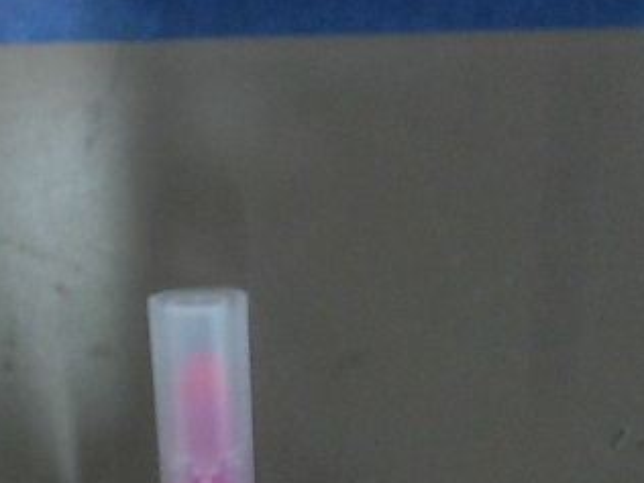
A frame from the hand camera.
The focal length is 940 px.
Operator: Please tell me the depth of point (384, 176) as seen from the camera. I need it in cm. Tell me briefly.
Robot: From where the picture was taken, point (384, 176) is about 15.7 cm away.
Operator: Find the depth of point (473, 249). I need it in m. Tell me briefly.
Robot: Relative to the camera, point (473, 249) sits at a depth of 0.161 m.
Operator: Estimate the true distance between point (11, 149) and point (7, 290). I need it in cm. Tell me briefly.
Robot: Measured in 3D, the distance from point (11, 149) to point (7, 290) is 2.3 cm.
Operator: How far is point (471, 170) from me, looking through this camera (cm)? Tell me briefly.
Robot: The estimated depth of point (471, 170) from the camera is 15.9 cm.
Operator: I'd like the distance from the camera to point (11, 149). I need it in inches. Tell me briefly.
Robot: The z-distance from the camera to point (11, 149) is 5.8 in.
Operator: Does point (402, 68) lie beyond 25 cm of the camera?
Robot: No.
